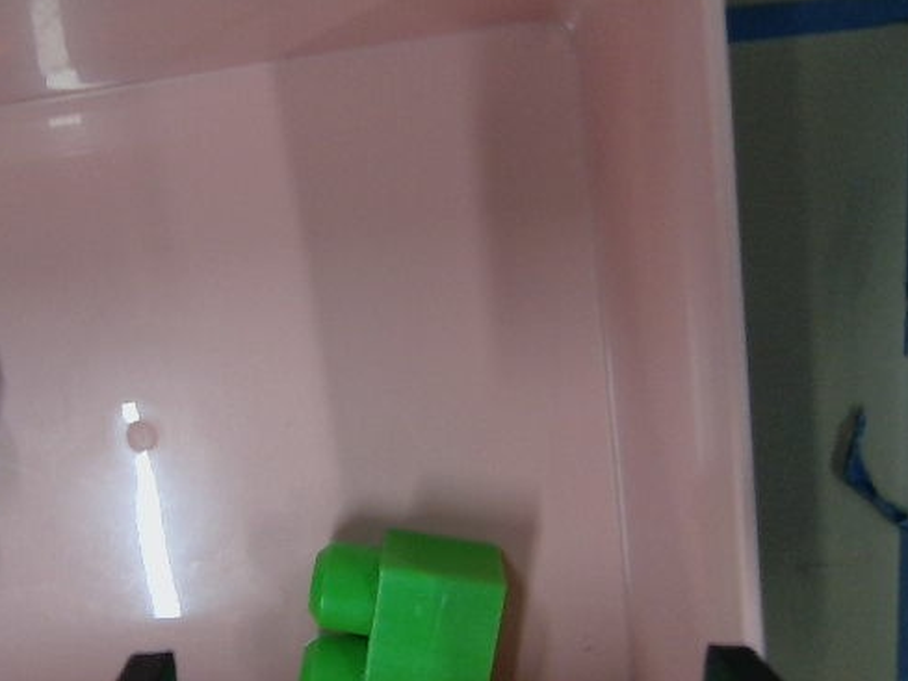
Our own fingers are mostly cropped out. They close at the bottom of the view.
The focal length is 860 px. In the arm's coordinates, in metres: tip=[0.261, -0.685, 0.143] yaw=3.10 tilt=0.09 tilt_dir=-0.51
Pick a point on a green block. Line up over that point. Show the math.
Green block: pixel (415, 605)
Where the gripper would land: (437, 493)
Error right in the image ≈ -0.007 m
Error up in the image ≈ -0.029 m
Image right, in the arm's axes = (cos(yaw), sin(yaw)) = (cos(3.10), sin(3.10)) = (-0.999, 0.042)
Image up, in the arm's axes = (-sin(yaw), cos(yaw)) = (-0.042, -0.999)
Move = error right · image right + error up · image up = -0.007 · (-0.999, 0.042) + (-0.029) · (-0.042, -0.999) = (0.008, 0.029) m
New position = tip + move = (0.261, -0.685) + (0.008, 0.029) = (0.269, -0.656) m
Length of the move = √(0.008² + 0.029²) = 0.030 m
Lined up before moving (within 0.02 m)? 0.030 ≥ 0.02, so no
